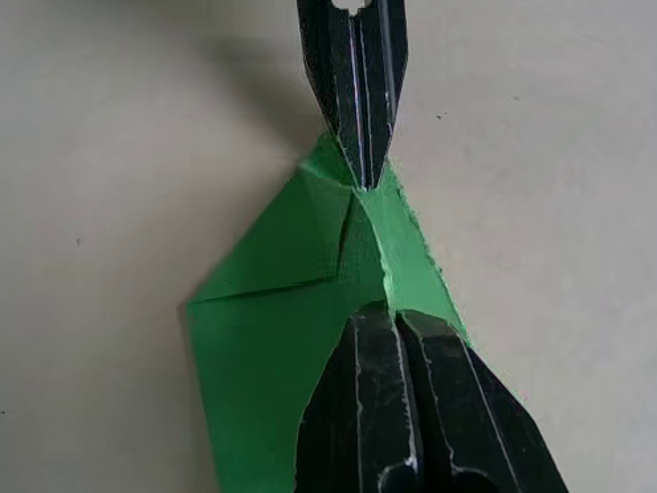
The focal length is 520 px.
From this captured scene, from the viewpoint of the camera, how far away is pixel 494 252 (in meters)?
0.164

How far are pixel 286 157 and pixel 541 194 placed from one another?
0.294ft

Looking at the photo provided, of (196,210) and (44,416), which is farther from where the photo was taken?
(196,210)

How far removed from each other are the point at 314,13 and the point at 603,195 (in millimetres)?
118

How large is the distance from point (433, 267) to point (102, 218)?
0.329ft

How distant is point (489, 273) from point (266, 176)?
0.258 ft

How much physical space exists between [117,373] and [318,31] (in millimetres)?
107

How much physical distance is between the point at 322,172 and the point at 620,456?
0.388ft

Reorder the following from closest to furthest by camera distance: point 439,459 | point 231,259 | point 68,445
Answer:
point 439,459 < point 68,445 < point 231,259

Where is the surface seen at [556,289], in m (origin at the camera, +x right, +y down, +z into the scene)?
(0.072, 0.014, 0.159)

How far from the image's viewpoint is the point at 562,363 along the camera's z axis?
147mm

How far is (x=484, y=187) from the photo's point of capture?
0.177m

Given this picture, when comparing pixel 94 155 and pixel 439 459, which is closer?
pixel 439 459

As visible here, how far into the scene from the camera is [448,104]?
0.197 m

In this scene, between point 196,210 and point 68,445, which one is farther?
point 196,210

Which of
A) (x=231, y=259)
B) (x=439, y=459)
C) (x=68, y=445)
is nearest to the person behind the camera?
(x=439, y=459)

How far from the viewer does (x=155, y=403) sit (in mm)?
131

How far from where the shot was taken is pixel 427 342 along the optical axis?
0.243ft

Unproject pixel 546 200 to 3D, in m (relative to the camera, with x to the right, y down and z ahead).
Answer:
(0.076, -0.016, 0.177)

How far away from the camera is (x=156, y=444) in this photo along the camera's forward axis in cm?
12.6

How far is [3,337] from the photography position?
0.135 m

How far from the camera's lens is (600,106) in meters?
0.204

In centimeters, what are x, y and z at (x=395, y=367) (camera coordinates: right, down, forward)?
(0.9, 1.7, 7.0)
